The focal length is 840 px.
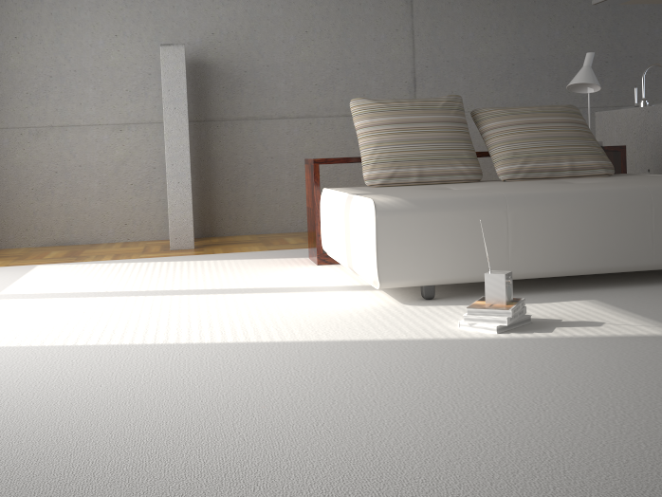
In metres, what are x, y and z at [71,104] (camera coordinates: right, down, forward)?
(-2.37, -1.31, 7.55)

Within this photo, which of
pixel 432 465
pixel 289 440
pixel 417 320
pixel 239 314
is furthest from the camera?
pixel 239 314

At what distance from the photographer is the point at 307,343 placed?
11.1 feet

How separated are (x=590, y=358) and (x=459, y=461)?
109 centimetres

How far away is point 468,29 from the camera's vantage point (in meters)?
8.10

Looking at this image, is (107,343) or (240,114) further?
(240,114)

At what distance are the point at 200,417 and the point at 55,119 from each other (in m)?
5.72

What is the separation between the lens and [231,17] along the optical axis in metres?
7.70

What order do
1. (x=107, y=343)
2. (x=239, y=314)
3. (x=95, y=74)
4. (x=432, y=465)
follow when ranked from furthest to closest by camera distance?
1. (x=95, y=74)
2. (x=239, y=314)
3. (x=107, y=343)
4. (x=432, y=465)

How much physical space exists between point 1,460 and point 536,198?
2.84 meters

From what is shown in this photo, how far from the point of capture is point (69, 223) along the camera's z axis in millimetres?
7662

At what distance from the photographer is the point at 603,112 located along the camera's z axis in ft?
24.0

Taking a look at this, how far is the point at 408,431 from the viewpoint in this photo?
7.59ft

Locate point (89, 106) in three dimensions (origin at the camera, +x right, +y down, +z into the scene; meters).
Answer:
(-2.21, -1.30, 7.57)

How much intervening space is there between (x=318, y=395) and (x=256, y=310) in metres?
1.49

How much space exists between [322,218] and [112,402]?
9.62 feet

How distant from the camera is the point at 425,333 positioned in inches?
137

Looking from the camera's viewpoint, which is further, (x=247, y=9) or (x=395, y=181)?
(x=247, y=9)

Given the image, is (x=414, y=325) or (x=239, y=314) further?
(x=239, y=314)

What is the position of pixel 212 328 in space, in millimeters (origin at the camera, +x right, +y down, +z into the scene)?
(-523, 353, 3746)

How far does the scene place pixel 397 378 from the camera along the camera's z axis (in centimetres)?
283

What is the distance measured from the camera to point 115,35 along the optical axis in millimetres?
7544

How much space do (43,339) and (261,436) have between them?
5.67ft
